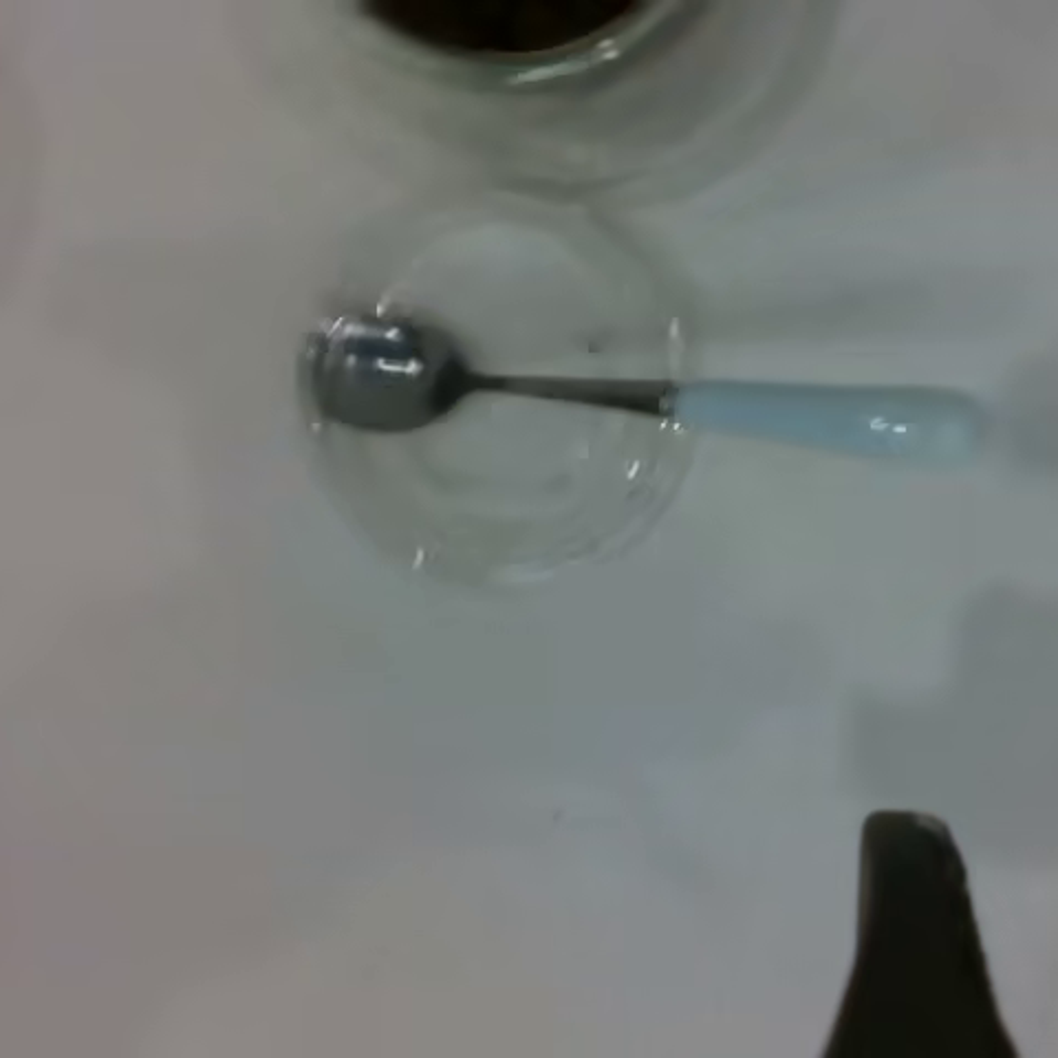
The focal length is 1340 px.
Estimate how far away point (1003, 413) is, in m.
0.291
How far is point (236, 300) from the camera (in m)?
0.317
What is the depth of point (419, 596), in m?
0.312
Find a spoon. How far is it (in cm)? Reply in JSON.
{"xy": [378, 373], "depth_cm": 30.6}
